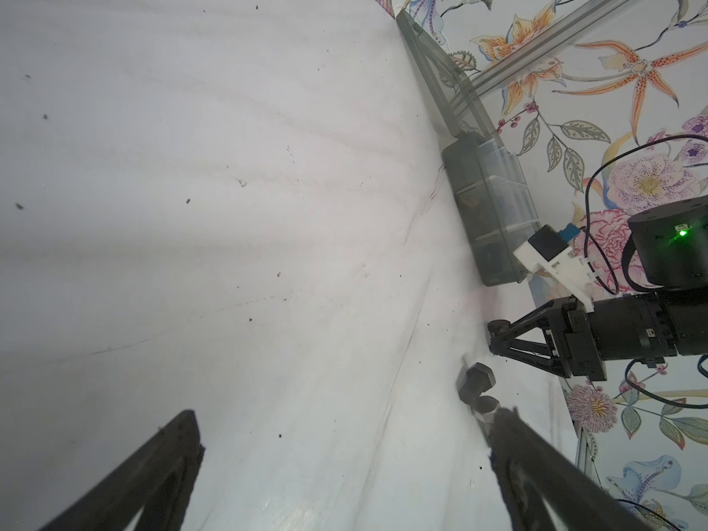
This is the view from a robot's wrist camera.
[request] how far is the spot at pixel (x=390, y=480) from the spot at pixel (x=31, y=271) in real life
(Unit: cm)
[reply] 20.7 centimeters
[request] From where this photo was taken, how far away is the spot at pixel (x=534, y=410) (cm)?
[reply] 44.1 centimeters
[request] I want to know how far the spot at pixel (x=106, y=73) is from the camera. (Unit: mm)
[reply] 127 millimeters
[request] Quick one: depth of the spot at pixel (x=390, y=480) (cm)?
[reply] 19.5 centimeters
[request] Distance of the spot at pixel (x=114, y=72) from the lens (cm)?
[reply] 12.9 centimeters
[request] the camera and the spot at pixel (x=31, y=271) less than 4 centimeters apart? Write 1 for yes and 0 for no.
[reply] 0
